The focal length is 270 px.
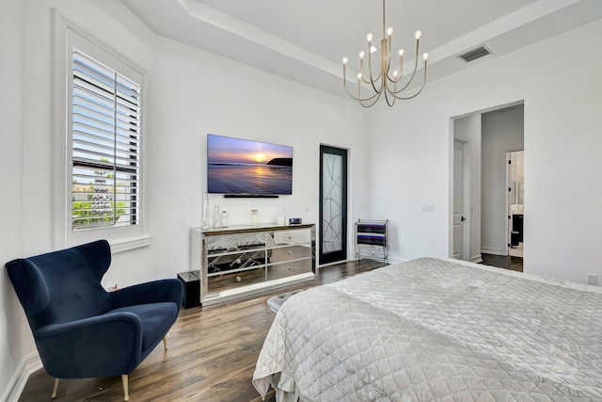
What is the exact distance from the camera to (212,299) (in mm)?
3088

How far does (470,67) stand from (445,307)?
4.04 metres

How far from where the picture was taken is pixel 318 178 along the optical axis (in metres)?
4.84

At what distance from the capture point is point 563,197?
3172 millimetres

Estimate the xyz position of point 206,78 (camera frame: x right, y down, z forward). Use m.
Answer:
(-1.26, -1.63, 3.54)

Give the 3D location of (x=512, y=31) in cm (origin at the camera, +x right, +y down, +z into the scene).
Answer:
(250, -200, 315)

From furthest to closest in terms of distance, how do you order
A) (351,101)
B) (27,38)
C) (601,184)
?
(351,101)
(601,184)
(27,38)

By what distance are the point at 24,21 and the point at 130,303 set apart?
2122mm

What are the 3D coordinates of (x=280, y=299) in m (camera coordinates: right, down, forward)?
(-0.15, 0.75, 2.03)

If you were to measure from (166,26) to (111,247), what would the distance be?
2.47m

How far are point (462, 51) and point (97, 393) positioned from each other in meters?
5.08

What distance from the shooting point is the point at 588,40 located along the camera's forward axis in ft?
9.90

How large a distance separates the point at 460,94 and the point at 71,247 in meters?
5.17

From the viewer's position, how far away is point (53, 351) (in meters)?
1.51

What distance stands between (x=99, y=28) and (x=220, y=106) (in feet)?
4.84

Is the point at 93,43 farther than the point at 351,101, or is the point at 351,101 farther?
the point at 351,101

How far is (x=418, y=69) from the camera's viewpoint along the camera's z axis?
4.14 m

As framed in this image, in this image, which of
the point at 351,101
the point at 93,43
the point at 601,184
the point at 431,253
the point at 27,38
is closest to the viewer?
the point at 27,38

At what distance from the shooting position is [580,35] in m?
3.06

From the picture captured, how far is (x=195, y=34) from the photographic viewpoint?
3.16 m

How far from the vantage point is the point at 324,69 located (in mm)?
4117

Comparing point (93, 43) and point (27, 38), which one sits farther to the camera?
point (93, 43)
